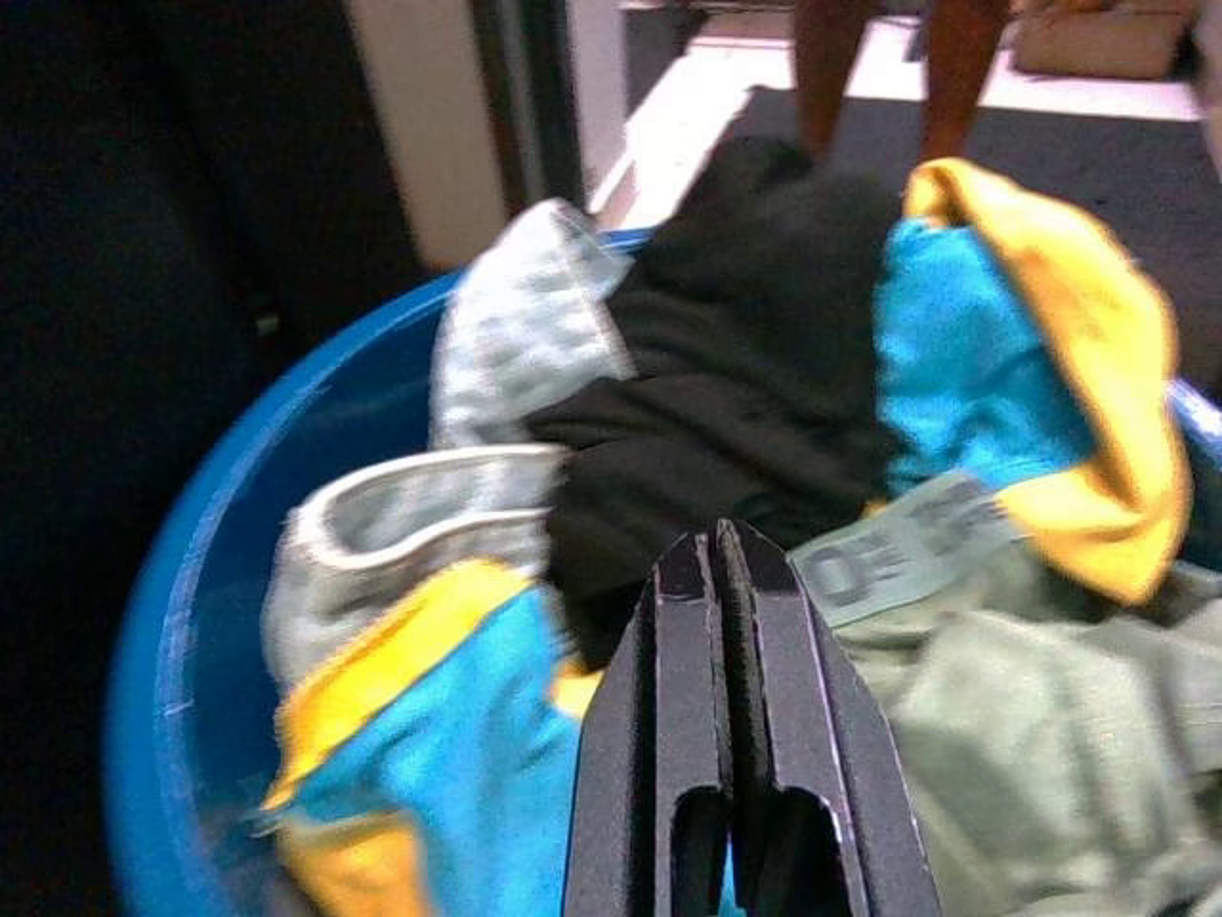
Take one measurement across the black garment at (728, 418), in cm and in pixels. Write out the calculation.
Real span ≈ 9.2 cm
Endpoints: (630, 355), (862, 506)
Apparent span = √((862 - 630)² + (506 - 355)²) = 277 px
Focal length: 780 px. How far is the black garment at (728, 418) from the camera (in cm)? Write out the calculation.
Distance from the camera = focal length · real span / apparent span = 780 · 9.2 / 277 = 25.9 cm
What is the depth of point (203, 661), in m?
0.196
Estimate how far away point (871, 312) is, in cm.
26.6
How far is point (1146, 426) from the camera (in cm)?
22.9
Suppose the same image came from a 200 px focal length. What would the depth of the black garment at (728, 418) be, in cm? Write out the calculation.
Distance from the camera = focal length · real span / apparent span = 200 · 9.2 / 277 = 6.6 cm
